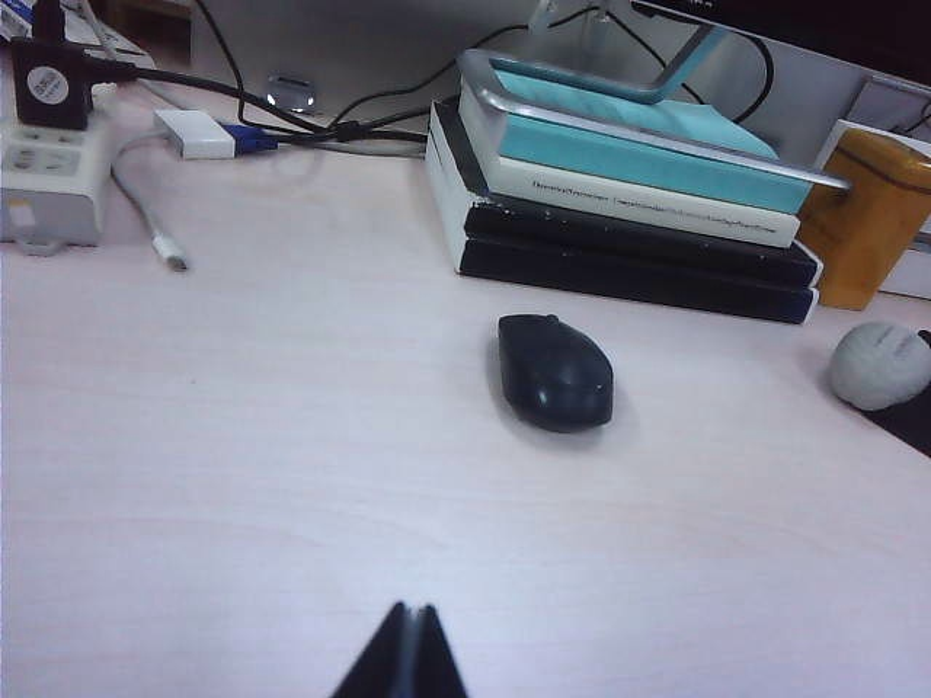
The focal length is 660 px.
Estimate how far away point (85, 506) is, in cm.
24.2
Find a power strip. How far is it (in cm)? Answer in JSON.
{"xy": [51, 175], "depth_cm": 35.4}
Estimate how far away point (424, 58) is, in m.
0.64
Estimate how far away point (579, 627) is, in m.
0.26
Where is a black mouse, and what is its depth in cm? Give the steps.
Position in the image: (553, 371)
Edge pixels: (501, 373), (613, 373)
Size in the image = 613 - 501 = 112 px
Actual size ≈ 6.0 cm
Depth = focal length × actual size / size in the image = 660 × 6.0 / 112 = 35.4 cm
